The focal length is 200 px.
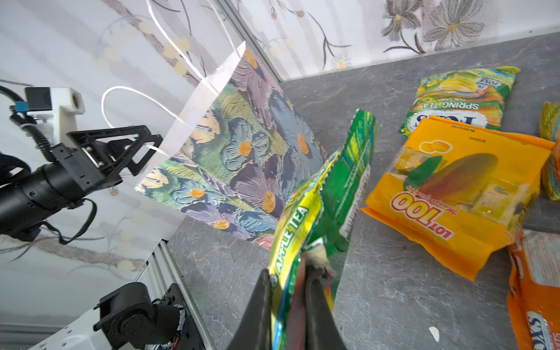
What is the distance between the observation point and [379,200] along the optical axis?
267 mm

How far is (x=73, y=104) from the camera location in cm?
27.6

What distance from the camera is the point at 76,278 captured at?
55.1cm

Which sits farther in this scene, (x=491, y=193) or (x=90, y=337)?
(x=90, y=337)

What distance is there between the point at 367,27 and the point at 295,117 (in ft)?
1.192

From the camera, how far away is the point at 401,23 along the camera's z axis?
0.468 meters

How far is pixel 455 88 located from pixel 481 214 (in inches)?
8.41

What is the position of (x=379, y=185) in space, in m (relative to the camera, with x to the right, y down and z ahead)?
(0.129, 0.024, 0.280)

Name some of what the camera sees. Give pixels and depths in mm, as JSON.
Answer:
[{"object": "white scrap", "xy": [434, 333], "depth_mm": 224}]

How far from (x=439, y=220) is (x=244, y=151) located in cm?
23.4

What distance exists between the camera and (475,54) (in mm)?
381

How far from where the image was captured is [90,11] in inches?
19.23

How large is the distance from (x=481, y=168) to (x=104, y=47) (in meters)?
0.814

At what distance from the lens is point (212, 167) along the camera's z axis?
203mm

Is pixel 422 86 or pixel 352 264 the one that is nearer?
pixel 352 264

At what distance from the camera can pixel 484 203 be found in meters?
0.214

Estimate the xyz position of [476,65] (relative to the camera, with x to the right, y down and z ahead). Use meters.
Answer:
(0.351, -0.179, 0.368)

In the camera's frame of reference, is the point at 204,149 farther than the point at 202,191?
No
